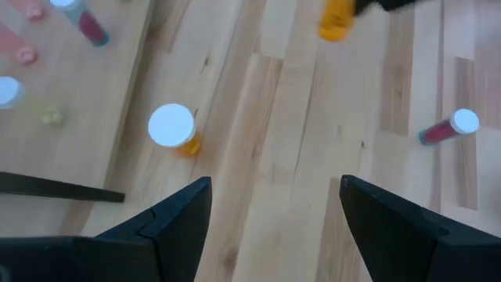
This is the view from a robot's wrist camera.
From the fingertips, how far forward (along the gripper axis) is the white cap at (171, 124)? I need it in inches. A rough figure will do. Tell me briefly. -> 6 in or so.
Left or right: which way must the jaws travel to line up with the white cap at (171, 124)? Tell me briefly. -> The white cap at (171, 124)? left.
